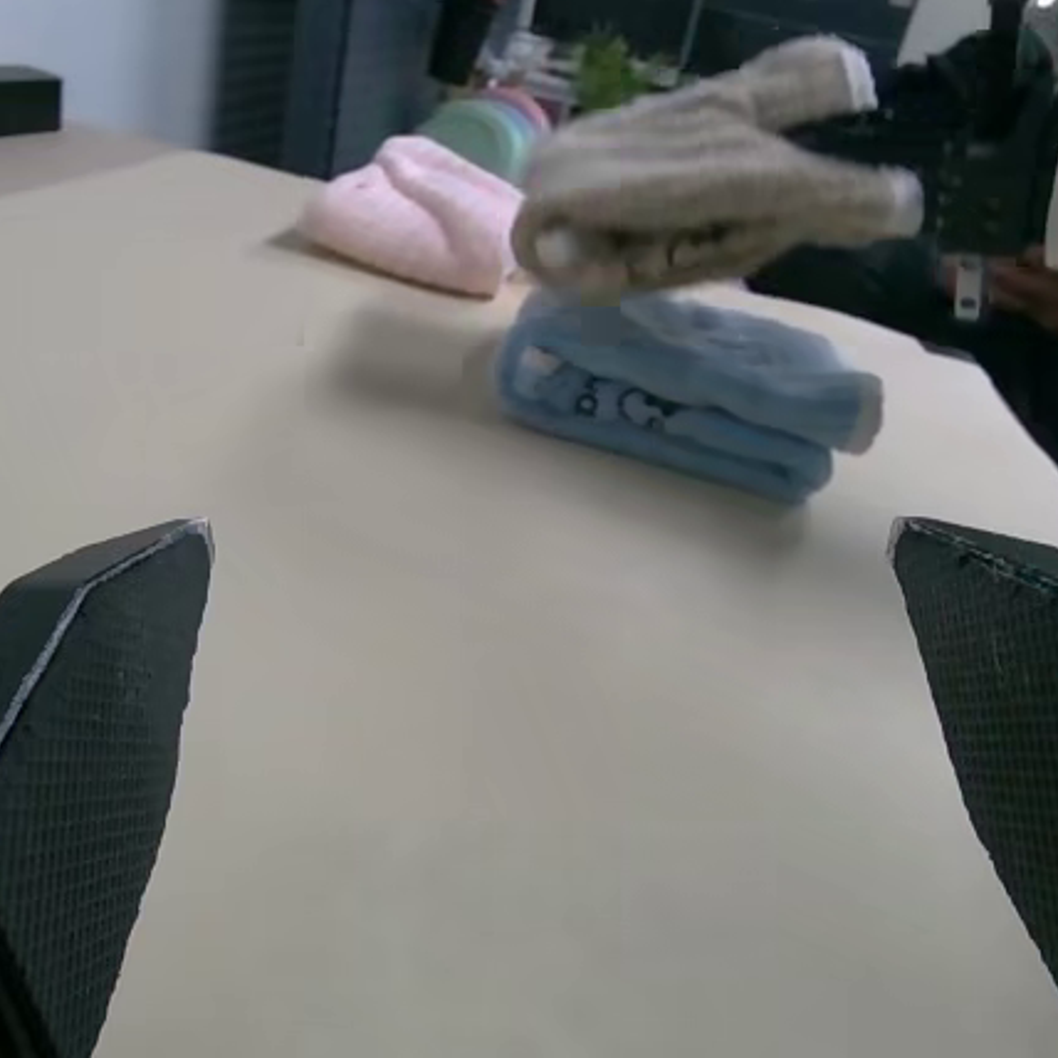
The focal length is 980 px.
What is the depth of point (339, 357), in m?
0.429
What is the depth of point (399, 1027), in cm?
15.4
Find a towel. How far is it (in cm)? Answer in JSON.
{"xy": [720, 166], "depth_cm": 32.1}
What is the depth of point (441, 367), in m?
0.441
